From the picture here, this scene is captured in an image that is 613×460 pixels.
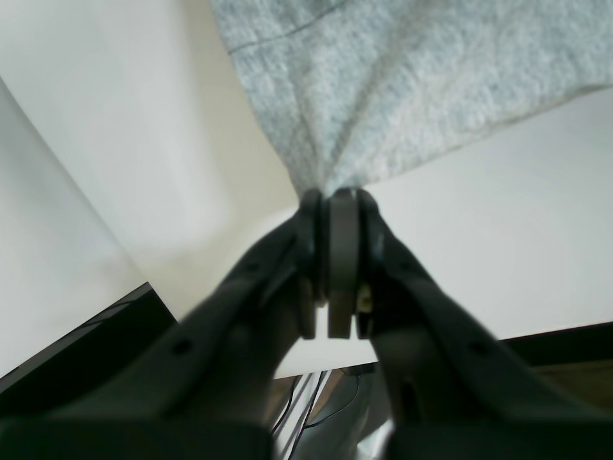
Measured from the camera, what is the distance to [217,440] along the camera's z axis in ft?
0.136

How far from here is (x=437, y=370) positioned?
0.063m

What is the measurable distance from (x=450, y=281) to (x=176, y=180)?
0.731 feet

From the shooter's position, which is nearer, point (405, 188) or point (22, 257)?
point (405, 188)

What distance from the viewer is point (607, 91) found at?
142 mm

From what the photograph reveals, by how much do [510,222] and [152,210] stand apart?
0.278m

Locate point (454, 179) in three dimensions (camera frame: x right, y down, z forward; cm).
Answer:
(8.5, -2.9, 19.2)

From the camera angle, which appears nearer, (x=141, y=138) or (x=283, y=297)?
(x=283, y=297)

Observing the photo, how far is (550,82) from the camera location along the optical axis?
0.132 metres

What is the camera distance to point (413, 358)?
0.074 metres

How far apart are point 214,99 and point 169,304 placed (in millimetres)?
205

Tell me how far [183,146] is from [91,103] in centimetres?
9.2

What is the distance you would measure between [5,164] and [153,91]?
1.023 feet

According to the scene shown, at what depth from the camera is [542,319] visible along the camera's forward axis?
0.199m

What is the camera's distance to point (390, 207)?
0.218m

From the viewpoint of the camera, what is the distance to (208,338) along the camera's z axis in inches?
2.63

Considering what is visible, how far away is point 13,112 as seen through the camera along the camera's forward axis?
401mm

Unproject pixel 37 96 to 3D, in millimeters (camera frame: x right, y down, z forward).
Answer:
(-232, -116, 319)

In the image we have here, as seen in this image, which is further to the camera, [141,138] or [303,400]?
[303,400]

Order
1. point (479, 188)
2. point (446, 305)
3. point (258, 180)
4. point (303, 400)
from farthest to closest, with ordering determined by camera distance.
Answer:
point (303, 400) → point (258, 180) → point (479, 188) → point (446, 305)

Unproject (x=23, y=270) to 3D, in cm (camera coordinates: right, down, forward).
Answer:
(-34.5, 5.0, 45.1)

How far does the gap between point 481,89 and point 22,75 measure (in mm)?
373

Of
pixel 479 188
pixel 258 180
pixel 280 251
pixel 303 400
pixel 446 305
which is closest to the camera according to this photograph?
pixel 446 305
